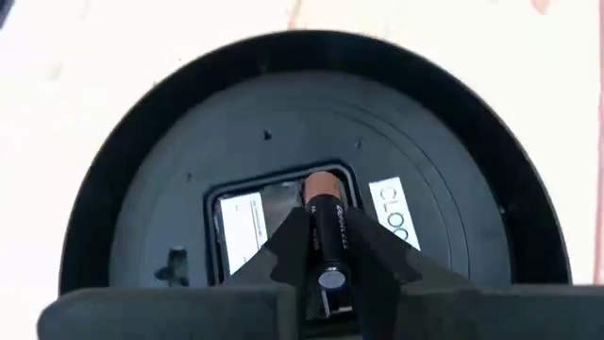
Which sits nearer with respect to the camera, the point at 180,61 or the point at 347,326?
the point at 347,326

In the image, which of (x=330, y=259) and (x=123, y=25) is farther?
(x=123, y=25)

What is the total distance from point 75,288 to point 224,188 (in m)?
0.080

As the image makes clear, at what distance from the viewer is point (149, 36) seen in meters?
0.203

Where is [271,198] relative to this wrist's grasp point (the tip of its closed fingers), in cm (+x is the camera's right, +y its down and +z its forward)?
(-2.1, -0.7, 1.6)

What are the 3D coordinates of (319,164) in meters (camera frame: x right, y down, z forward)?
(0.009, -0.002, 0.130)

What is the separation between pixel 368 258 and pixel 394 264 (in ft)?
0.038

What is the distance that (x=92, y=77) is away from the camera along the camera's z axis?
20.2 cm

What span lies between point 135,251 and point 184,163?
45 mm

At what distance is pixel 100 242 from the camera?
0.459 feet

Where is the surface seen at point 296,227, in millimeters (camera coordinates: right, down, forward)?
(0, 16, 86)

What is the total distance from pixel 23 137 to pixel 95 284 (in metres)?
0.130

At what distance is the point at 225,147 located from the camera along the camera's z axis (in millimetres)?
139

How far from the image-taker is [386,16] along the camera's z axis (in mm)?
182

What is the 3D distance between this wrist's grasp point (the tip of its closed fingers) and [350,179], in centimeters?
2.6

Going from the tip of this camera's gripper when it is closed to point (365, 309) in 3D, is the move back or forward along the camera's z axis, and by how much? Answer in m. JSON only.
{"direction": "back", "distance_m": 0.029}

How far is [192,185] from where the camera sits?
135 mm

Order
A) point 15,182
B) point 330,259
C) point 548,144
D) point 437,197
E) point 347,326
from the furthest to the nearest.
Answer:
1. point 15,182
2. point 548,144
3. point 437,197
4. point 347,326
5. point 330,259

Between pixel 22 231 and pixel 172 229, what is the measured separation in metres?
0.121

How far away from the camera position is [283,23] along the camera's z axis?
7.52 inches

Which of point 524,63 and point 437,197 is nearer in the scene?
point 437,197

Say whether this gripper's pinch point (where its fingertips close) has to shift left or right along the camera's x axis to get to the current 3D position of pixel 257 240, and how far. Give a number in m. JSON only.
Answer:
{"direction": "left", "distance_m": 0.027}

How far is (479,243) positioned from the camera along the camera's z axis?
124 millimetres

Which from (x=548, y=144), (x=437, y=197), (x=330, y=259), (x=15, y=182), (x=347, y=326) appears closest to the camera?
(x=330, y=259)

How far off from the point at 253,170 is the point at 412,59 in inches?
3.42

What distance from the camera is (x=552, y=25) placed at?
0.544ft

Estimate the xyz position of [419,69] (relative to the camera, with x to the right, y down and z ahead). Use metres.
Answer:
(0.055, -0.045, 0.137)
